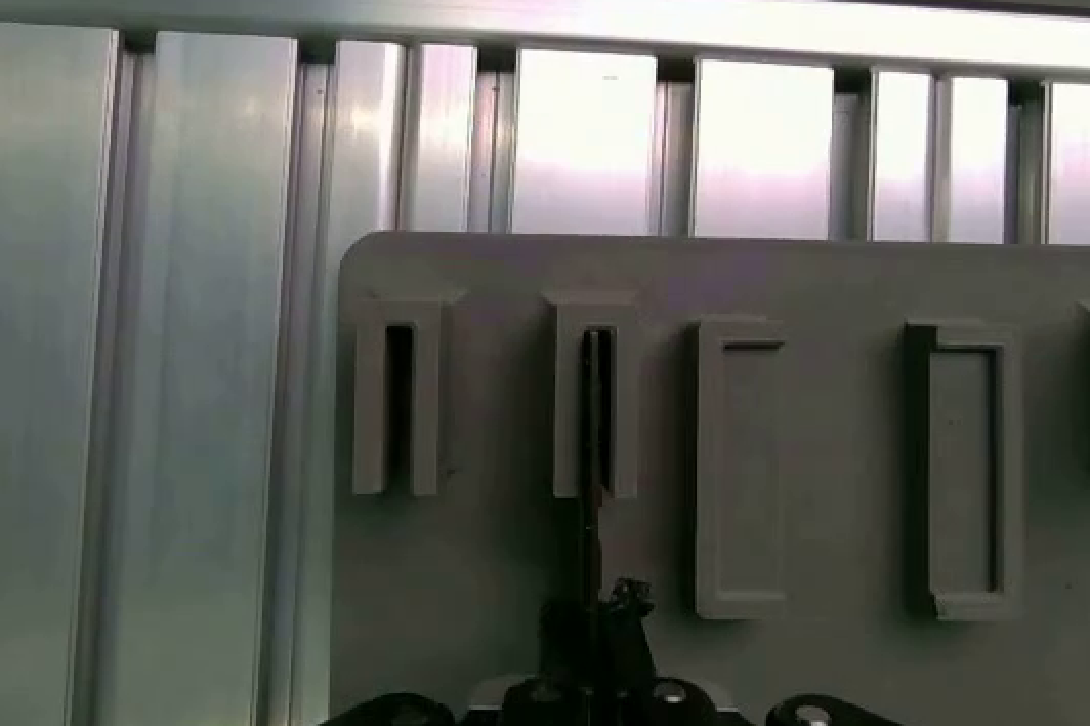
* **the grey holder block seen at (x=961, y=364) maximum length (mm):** 59
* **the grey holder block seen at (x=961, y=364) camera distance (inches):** 6
